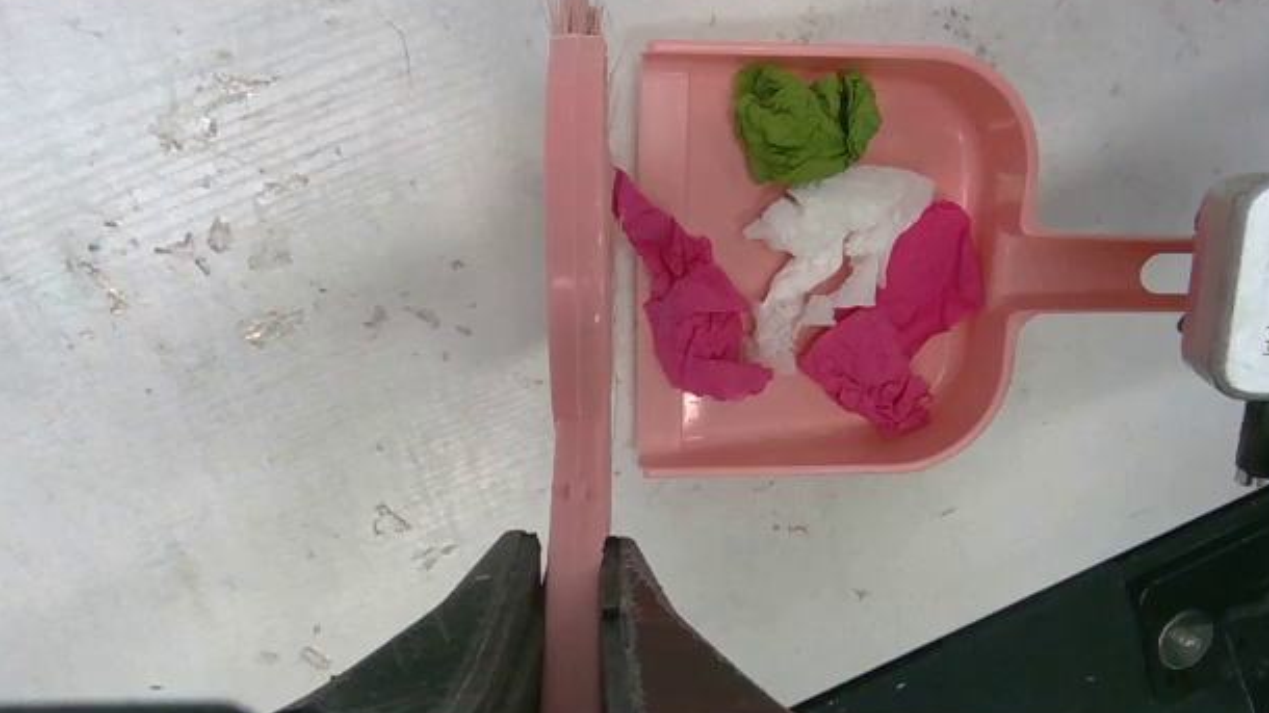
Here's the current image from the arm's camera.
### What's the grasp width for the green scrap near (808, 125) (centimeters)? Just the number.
2.9

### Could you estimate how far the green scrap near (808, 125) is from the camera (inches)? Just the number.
11.3

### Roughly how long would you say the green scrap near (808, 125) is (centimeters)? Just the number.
4.5

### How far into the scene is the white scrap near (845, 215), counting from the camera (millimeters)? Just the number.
303

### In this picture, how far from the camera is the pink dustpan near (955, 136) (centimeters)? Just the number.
31.0

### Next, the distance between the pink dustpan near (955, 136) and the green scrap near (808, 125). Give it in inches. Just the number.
2.4

